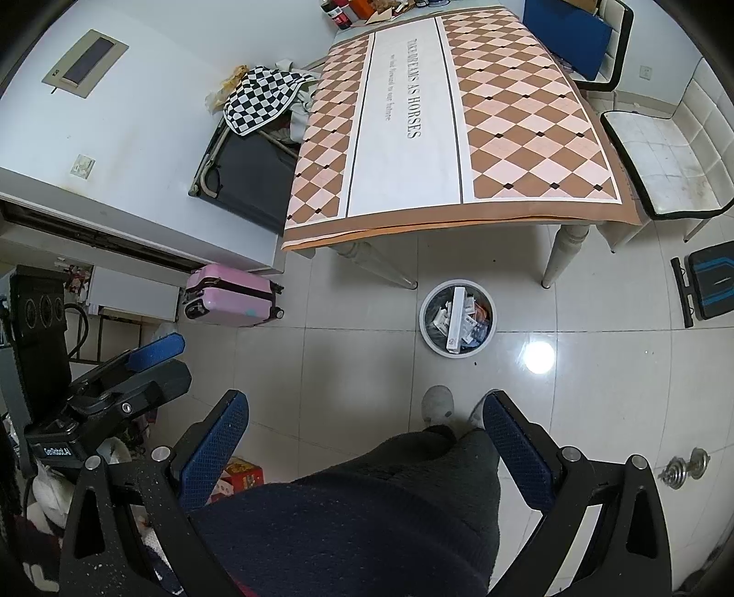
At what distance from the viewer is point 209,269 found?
117.0cm

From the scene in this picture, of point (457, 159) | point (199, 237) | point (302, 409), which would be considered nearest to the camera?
point (457, 159)

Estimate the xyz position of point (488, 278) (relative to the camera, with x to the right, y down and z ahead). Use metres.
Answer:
(0.491, -0.122, 1.051)

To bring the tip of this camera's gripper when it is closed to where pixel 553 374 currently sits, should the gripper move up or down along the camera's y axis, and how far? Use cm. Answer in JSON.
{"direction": "down", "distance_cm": 20.8}

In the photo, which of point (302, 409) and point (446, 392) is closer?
point (446, 392)

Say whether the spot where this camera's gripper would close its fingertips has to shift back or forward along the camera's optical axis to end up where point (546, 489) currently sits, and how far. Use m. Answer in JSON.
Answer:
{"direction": "back", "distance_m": 0.064}

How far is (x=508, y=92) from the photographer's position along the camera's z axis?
0.429 meters

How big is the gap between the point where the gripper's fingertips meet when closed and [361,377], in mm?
1129

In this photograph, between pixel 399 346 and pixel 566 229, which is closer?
pixel 566 229

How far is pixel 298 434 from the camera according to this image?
1332 mm

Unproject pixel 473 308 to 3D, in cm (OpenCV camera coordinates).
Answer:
(35.2, -0.4, 87.6)

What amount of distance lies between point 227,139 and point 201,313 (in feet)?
2.656

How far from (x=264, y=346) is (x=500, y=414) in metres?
1.559

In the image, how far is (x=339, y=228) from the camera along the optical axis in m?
0.568

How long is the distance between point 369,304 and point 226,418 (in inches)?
46.19

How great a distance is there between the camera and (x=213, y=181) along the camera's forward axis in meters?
1.018

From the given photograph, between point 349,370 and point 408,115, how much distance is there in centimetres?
103.7

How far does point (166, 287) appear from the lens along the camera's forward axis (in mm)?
1756

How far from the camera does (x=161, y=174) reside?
86.7 cm

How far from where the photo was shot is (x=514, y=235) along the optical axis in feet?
3.352

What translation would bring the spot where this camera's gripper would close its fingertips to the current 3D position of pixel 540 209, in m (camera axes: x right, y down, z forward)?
(0.295, -0.206, 0.263)

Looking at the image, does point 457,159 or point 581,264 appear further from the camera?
point 581,264

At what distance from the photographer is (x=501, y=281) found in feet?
3.361

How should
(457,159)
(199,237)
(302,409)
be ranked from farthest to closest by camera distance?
(302,409) → (199,237) → (457,159)

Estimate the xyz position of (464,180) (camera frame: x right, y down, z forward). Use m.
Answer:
(0.181, -0.235, 0.455)

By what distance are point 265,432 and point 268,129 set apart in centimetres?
160.3

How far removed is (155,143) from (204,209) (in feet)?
1.354
